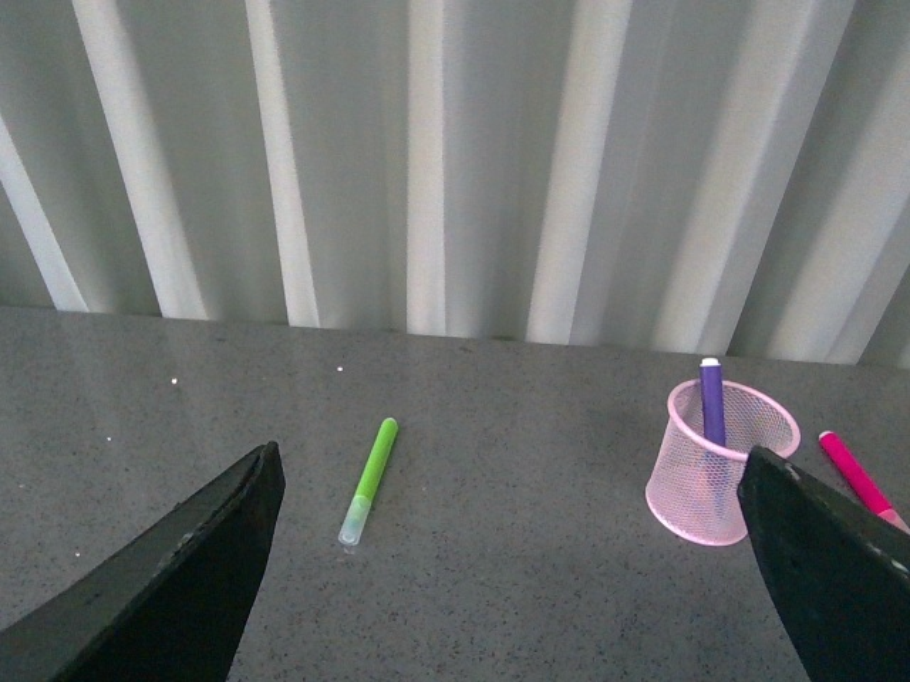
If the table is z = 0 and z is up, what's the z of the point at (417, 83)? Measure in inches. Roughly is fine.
It's 11 inches up.
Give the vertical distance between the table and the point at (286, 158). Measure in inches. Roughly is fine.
It's 8 inches up.
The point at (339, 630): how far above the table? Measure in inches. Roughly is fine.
Its height is 0 inches.
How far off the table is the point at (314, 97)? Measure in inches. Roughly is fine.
It's 10 inches up.
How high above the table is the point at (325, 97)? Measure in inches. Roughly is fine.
Its height is 10 inches.
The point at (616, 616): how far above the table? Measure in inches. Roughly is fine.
It's 0 inches up.
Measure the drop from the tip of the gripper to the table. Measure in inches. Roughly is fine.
The tips are 11 inches up.
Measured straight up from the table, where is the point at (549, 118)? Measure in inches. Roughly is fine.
It's 10 inches up.
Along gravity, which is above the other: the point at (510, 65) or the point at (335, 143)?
The point at (510, 65) is higher.
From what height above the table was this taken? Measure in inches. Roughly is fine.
It's 13 inches up.
